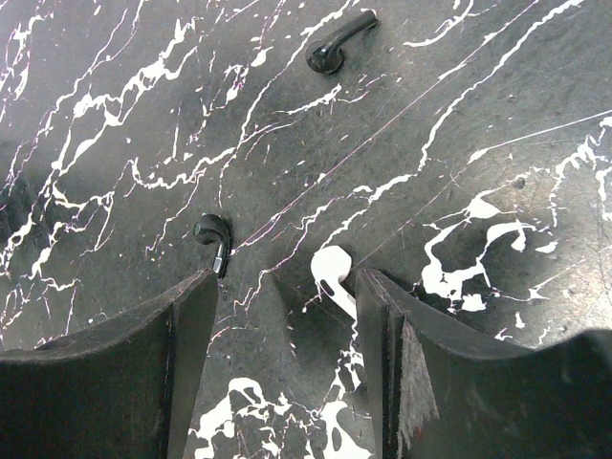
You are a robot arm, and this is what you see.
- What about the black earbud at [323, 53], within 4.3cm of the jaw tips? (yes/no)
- no
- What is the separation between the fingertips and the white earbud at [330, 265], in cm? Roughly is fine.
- 2cm
